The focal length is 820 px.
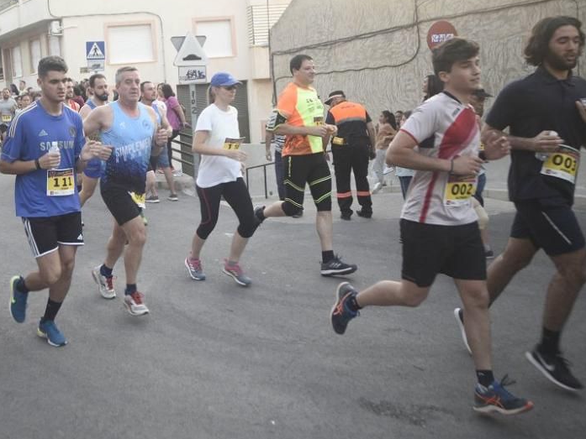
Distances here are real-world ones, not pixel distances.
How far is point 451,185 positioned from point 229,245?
17.5ft

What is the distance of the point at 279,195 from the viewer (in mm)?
13920

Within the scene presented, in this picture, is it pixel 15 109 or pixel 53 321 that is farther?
pixel 15 109

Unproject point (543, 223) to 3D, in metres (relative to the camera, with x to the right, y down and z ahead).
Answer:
(1.41, 0.02, 4.68)

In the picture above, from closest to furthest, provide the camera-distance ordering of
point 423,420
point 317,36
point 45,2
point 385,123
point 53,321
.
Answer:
point 423,420 → point 53,321 → point 385,123 → point 317,36 → point 45,2

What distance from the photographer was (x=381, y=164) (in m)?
14.9

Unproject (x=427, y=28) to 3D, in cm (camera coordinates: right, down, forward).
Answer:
(297, -423, 1822)

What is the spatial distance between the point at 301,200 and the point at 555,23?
360cm

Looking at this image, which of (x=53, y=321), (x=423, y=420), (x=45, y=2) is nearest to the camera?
(x=423, y=420)

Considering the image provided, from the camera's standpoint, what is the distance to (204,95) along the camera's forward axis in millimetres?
32490

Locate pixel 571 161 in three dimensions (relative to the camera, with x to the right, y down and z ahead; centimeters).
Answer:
(159, -33, 476)

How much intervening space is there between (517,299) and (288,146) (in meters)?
2.59

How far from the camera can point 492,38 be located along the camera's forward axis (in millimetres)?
16173

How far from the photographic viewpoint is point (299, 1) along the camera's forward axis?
24.2 meters

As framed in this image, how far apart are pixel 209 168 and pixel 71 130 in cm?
196

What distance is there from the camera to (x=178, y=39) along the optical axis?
15378 mm

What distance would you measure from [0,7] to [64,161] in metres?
40.2

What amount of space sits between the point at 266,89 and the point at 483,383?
32.7 meters

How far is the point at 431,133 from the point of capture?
4.42m

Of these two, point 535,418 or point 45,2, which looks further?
point 45,2

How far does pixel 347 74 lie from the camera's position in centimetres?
2175

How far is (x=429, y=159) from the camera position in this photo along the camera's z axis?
14.3 ft

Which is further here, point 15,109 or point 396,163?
point 15,109
